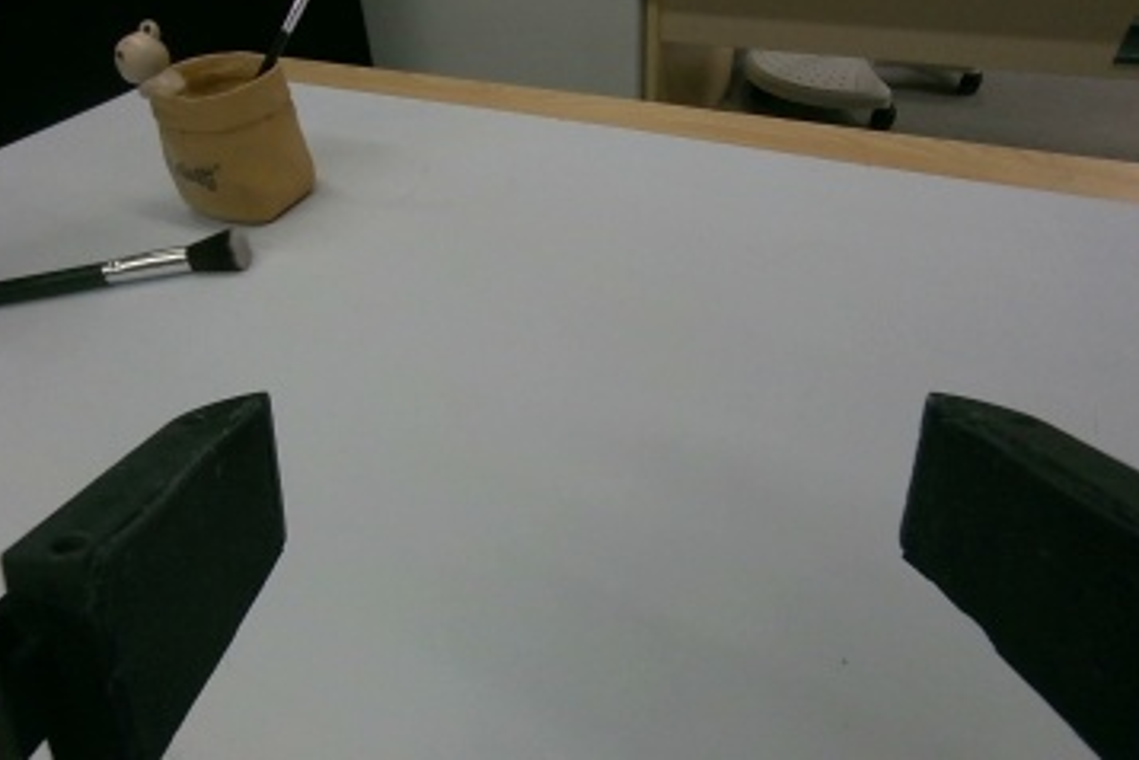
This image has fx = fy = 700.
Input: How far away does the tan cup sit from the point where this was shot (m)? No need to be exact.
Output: 0.38 meters
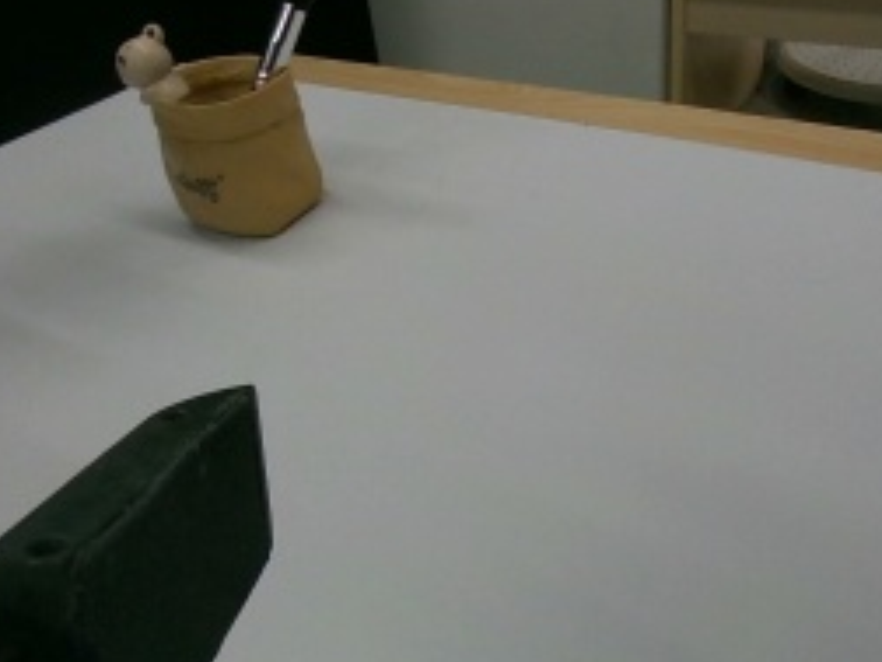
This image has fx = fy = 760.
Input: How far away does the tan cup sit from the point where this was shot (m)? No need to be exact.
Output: 0.39 meters
